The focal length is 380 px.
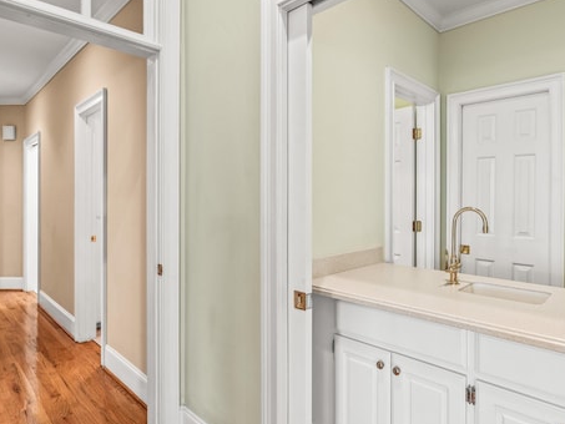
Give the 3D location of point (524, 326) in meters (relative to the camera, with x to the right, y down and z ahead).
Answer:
(0.76, 0.36, 1.17)

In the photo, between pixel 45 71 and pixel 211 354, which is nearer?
pixel 211 354

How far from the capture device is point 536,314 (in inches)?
50.3

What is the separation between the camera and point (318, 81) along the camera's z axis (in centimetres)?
191

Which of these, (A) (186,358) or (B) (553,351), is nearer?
(B) (553,351)

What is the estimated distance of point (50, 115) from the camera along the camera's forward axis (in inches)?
166

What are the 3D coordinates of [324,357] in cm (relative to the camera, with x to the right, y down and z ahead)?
(20, 66, 174)

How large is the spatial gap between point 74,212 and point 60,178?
70 cm

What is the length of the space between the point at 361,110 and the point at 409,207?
1.09 meters

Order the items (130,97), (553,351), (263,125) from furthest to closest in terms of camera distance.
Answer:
(130,97) > (263,125) > (553,351)

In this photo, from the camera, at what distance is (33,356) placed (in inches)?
123

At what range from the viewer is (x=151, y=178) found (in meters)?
1.90

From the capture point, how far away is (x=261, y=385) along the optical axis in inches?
61.8

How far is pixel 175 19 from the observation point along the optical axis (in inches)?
72.9

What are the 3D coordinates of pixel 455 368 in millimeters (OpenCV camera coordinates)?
(615, 551, 1330)

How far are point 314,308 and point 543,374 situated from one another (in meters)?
0.90

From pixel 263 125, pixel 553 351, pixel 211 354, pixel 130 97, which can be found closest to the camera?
pixel 553 351

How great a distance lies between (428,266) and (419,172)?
724mm

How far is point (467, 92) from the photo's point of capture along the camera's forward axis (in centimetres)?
276

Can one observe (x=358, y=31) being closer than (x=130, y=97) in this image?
Yes

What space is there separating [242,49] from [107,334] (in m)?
2.32

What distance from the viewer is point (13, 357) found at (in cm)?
311

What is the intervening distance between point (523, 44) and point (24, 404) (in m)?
3.99
